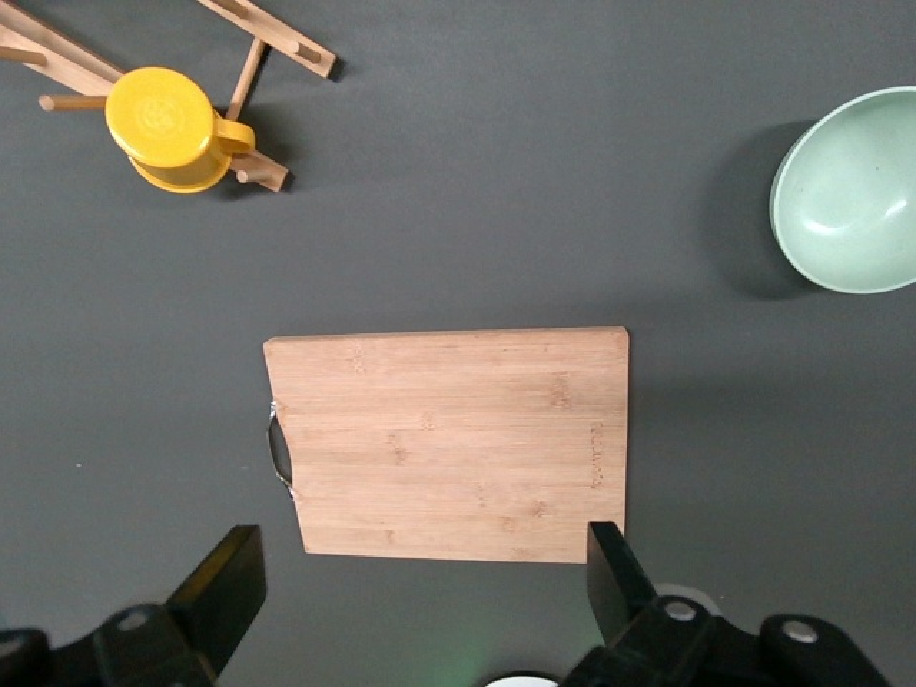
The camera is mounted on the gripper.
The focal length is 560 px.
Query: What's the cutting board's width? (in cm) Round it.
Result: Approx. 33 cm
